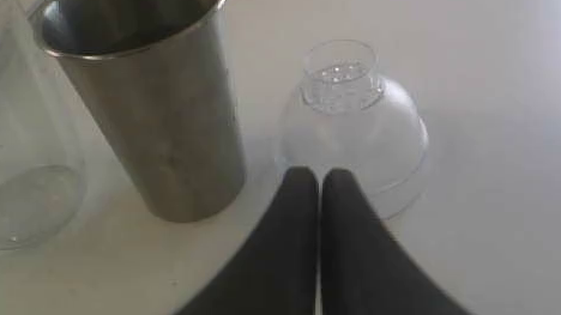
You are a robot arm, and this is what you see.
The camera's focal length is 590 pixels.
Question: How much does the wrist need to advance for the fingertips to be even with the stainless-steel tumbler located at 157,85?
A: 144 mm
B: 96 mm
Answer: A

Question: What direction, left or right, puts the gripper in line with the stainless-steel tumbler located at 157,85?
A: left
B: right
Answer: A

